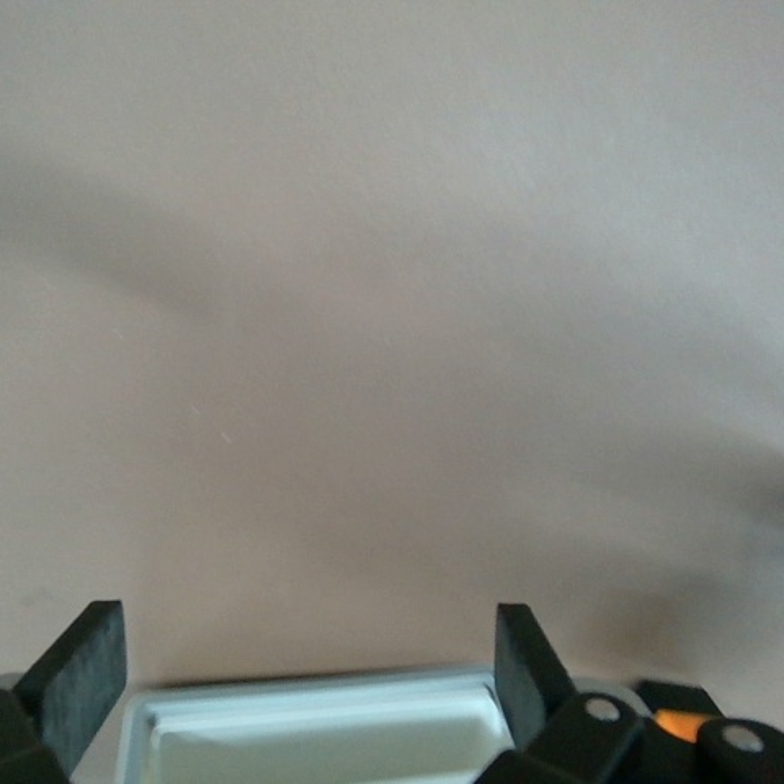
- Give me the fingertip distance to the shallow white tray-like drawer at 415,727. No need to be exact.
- About 15 in
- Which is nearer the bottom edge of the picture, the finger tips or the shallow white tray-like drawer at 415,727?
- The shallow white tray-like drawer at 415,727
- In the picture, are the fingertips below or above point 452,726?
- Above
